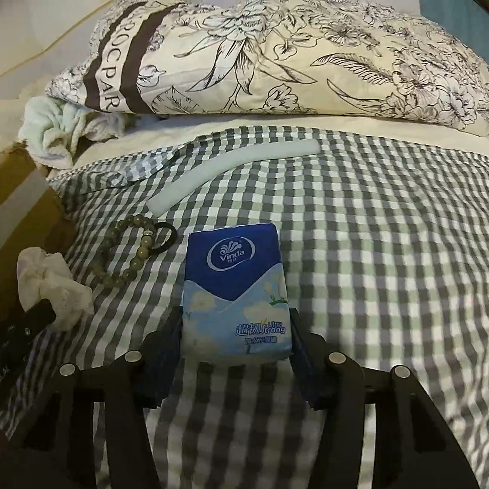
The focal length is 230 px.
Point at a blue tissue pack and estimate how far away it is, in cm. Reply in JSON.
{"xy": [234, 301], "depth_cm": 10.4}
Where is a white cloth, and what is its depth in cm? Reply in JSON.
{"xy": [44, 275], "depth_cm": 14.1}
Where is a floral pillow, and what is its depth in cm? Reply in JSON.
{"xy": [257, 56], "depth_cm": 23.8}
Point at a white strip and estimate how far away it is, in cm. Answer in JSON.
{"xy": [217, 165], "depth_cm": 24.3}
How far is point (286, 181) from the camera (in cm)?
21.8
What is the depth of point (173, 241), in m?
0.20
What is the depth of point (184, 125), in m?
0.38
